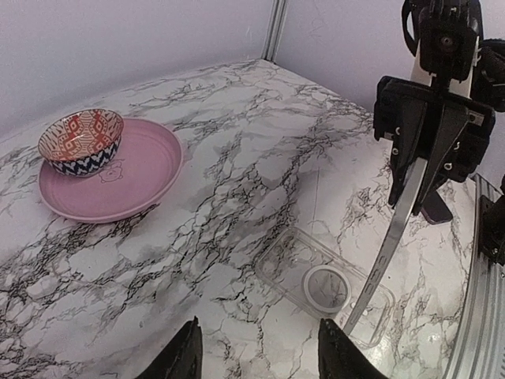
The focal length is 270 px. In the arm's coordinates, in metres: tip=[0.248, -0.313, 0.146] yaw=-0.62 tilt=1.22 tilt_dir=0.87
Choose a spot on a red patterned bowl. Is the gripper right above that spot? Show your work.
Red patterned bowl: pixel (80, 144)
Spot straight below the gripper: (228, 372)
Gap right in the image ≈ -0.235 m
Gap up in the image ≈ 0.250 m
Image right, in the arm's axes = (cos(yaw), sin(yaw)) = (cos(-0.62), sin(-0.62)) = (0.814, -0.581)
Image up, in the arm's axes = (-sin(yaw), cos(yaw)) = (0.581, 0.814)
Move = gap right · image right + gap up · image up = -0.235 · (0.814, -0.581) + 0.250 · (0.581, 0.814) = (-0.046, 0.340) m
Target = tip + move = (0.248, -0.313) + (-0.046, 0.340) = (0.202, 0.027) m
Distance to move = √((-0.046)² + 0.340²) = 0.343 m
Lined up (within 0.02 m)? 0.343 ≥ 0.02, so no
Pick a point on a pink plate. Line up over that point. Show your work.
Pink plate: pixel (144, 169)
Spot straight below the gripper: (228, 372)
Gap right in the image ≈ -0.126 m
Gap up in the image ≈ 0.230 m
Image right, in the arm's axes = (cos(yaw), sin(yaw)) = (cos(-0.62), sin(-0.62)) = (0.814, -0.581)
Image up, in the arm's axes = (-sin(yaw), cos(yaw)) = (0.581, 0.814)
Move = gap right · image right + gap up · image up = -0.126 · (0.814, -0.581) + 0.230 · (0.581, 0.814) = (0.031, 0.260) m
Target = tip + move = (0.248, -0.313) + (0.031, 0.260) = (0.279, -0.053) m
Distance to move = √(0.031² + 0.260²) = 0.262 m
Lined up before moving (within 0.02 m)? 0.262 ≥ 0.02, so no
